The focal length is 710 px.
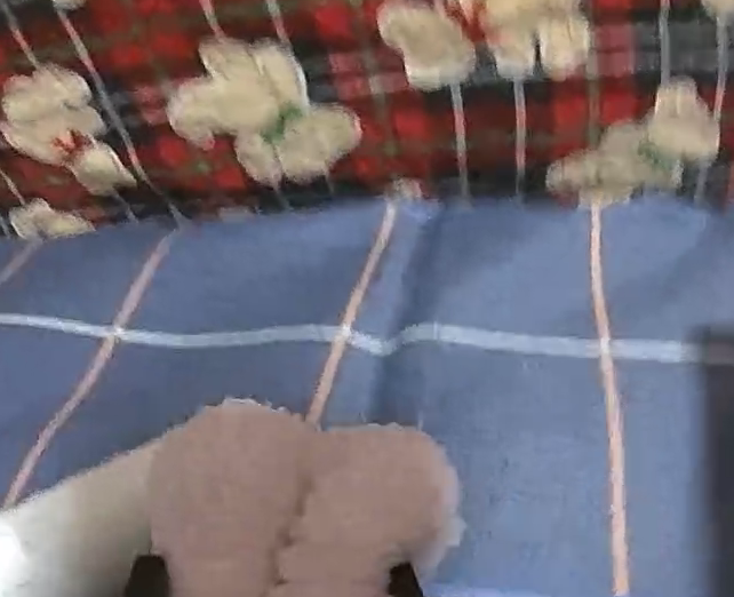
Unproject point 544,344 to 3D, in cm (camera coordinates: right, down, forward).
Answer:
(5.8, 1.4, 22.4)

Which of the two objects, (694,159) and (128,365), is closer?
(128,365)

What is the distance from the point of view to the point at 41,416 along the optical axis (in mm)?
223

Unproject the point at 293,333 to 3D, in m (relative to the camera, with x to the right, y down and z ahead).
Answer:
(-0.026, 0.012, 0.243)

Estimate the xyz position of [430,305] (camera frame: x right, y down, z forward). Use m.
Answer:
(0.022, 0.002, 0.248)

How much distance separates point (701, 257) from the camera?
256 millimetres

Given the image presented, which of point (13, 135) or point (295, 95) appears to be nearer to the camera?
point (295, 95)

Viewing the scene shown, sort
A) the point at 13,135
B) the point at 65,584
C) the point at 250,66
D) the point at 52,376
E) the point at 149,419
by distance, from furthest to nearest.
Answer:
the point at 13,135, the point at 250,66, the point at 52,376, the point at 149,419, the point at 65,584

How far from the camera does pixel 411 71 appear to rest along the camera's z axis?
0.264 meters

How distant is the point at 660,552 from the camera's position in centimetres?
15.7

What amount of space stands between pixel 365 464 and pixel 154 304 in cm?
17.1

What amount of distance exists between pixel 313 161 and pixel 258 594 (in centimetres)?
21.8

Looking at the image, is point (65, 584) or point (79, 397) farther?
point (79, 397)

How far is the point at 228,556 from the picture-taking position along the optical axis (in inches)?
4.27

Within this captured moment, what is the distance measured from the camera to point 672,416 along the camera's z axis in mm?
193

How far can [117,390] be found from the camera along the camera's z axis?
230 mm

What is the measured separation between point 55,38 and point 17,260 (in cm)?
11.6

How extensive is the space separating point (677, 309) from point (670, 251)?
36 mm

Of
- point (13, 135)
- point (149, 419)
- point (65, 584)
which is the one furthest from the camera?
point (13, 135)

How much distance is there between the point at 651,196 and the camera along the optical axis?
0.942 feet

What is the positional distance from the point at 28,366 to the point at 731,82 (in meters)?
0.300

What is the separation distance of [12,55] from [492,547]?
0.893 feet

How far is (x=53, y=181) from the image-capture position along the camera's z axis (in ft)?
1.061
